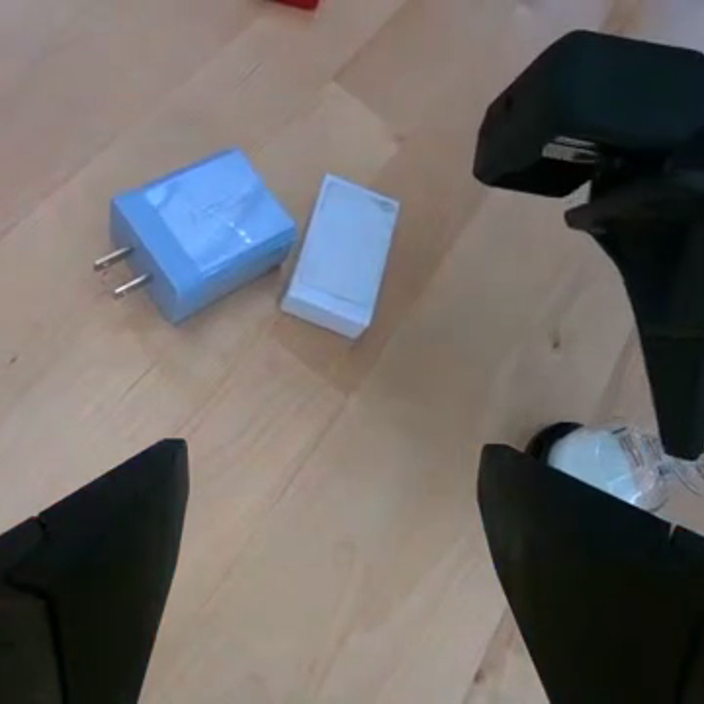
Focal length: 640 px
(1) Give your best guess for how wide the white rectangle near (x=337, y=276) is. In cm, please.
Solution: 3 centimeters
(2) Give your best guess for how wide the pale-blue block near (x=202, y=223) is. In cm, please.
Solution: 6 centimeters
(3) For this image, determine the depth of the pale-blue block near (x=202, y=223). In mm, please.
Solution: 230 millimeters
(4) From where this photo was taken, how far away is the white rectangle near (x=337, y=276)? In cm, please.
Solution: 25 centimeters
